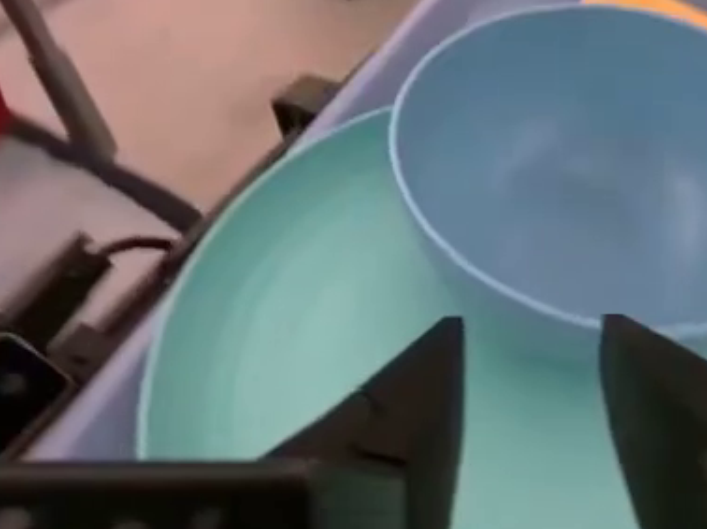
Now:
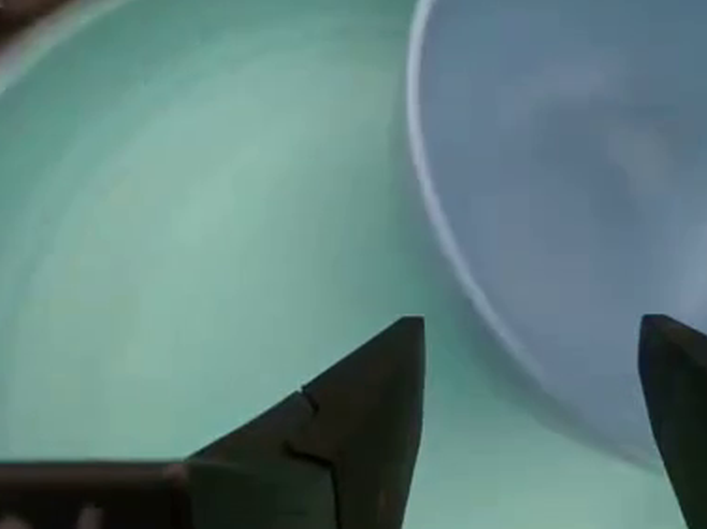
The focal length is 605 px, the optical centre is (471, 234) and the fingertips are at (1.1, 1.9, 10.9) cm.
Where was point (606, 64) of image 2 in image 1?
[552, 122]
